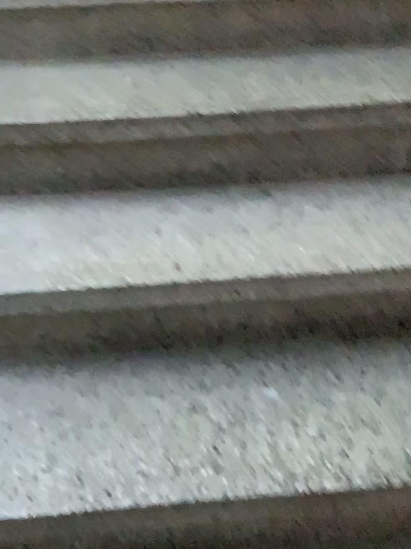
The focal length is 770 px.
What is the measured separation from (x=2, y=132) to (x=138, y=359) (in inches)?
19.0

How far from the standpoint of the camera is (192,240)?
1.34 m

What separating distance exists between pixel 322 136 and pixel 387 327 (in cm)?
39

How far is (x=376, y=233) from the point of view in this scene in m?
1.34

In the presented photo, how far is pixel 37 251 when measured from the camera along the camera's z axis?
133cm

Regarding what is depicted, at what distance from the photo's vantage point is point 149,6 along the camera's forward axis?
1629mm

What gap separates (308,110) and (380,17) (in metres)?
0.36

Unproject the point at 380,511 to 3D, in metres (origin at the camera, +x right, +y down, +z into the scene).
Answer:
(0.25, 0.34, 1.10)

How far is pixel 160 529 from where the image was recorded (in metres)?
1.07

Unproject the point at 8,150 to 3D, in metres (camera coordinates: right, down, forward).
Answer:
(-0.37, -0.23, 1.45)

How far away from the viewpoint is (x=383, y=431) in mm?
1145

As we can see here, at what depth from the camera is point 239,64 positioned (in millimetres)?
1619

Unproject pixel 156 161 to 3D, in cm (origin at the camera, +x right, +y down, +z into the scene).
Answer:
(-9, -21, 147)

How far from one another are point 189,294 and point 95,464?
306 mm

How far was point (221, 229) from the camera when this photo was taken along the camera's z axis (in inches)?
53.6

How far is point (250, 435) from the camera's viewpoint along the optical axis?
45.5 inches

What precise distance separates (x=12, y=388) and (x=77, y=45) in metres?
0.78
